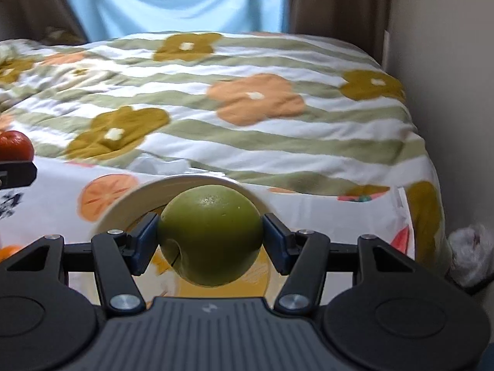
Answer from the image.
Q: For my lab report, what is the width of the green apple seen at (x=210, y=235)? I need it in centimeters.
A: I'd estimate 4.6 centimeters.
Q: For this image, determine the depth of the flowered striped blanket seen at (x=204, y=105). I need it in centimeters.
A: 79.9 centimeters, roughly.
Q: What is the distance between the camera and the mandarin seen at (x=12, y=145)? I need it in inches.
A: 6.4 inches.
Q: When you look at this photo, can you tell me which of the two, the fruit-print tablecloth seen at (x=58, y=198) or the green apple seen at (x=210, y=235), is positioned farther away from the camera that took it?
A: The fruit-print tablecloth is the more distant one.
